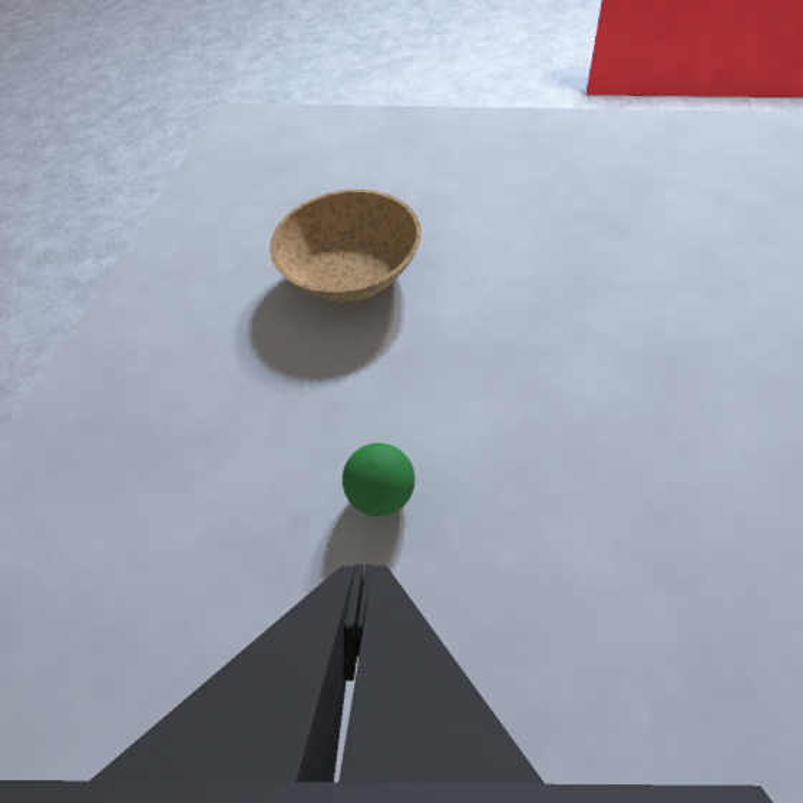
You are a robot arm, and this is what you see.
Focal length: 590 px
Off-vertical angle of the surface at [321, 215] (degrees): 32 deg
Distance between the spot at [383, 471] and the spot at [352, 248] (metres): 0.211 m
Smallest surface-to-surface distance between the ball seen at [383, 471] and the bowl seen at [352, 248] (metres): 0.112 m
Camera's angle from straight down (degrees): 35 deg
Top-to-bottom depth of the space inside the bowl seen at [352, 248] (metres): 0.027 m
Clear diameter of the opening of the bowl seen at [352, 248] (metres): 0.101 m
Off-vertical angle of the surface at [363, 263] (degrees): 90 deg
